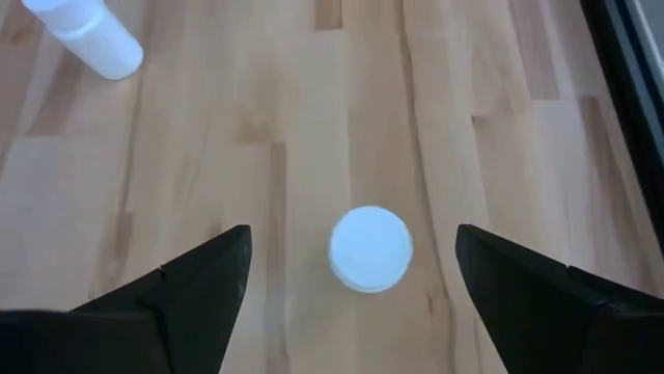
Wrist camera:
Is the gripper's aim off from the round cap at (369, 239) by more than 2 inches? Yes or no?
no
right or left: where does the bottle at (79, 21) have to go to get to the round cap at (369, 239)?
right
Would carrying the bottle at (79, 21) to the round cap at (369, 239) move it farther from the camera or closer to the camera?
closer
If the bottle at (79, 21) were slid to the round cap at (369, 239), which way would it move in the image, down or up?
down
